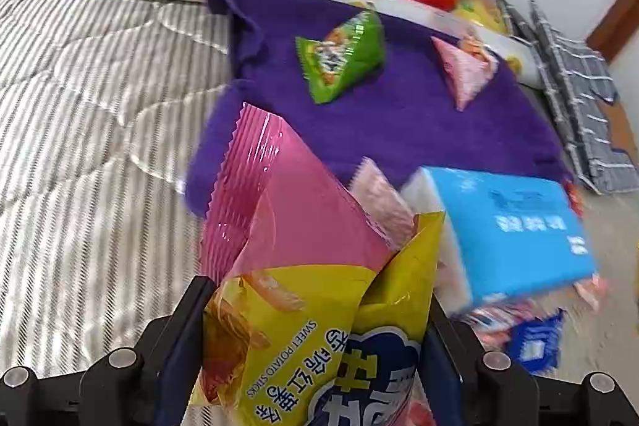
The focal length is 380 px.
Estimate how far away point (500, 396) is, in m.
0.06
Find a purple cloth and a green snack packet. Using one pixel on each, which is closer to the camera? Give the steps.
Purple cloth: at (400, 117), depth ≈ 32.1 cm
Green snack packet: at (351, 50), depth ≈ 28.1 cm
Depths: 28.1 < 32.1
Closer to the camera: green snack packet
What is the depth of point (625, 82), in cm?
57.0
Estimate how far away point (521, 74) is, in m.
0.46
